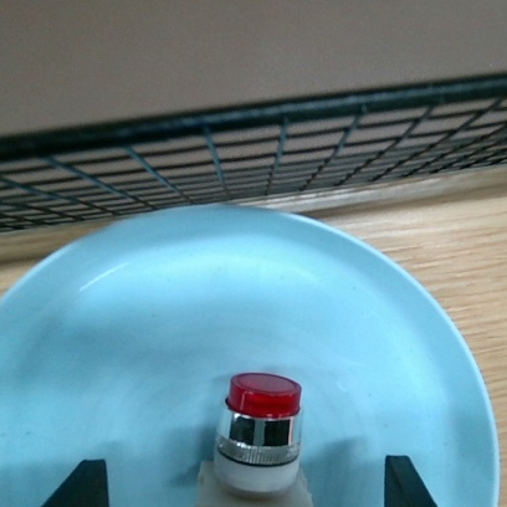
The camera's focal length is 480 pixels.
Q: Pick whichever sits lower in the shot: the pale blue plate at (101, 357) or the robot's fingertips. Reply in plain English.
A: The robot's fingertips are lower in the shot.
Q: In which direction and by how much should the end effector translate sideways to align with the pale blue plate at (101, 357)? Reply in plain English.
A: Lining my fingers up with the pale blue plate at (101, 357) takes a sideways move of 5.1 cm left.
